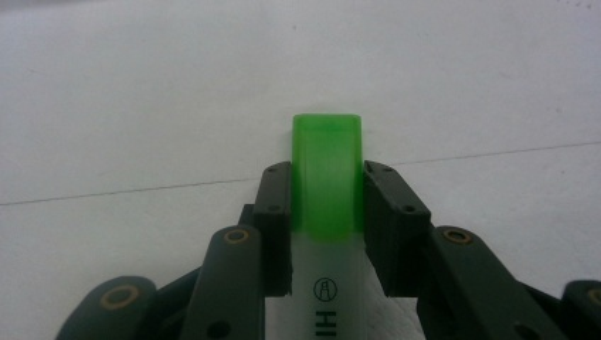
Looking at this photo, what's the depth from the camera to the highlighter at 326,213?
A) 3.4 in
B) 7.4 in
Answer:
A
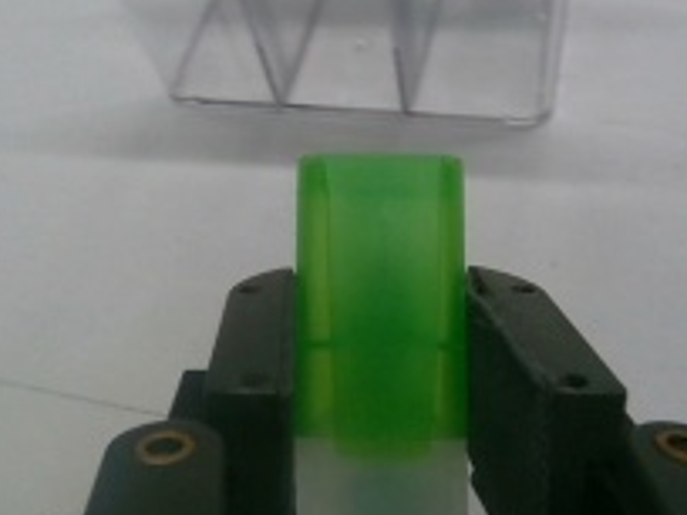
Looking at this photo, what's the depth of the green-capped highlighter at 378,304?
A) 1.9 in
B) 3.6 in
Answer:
B
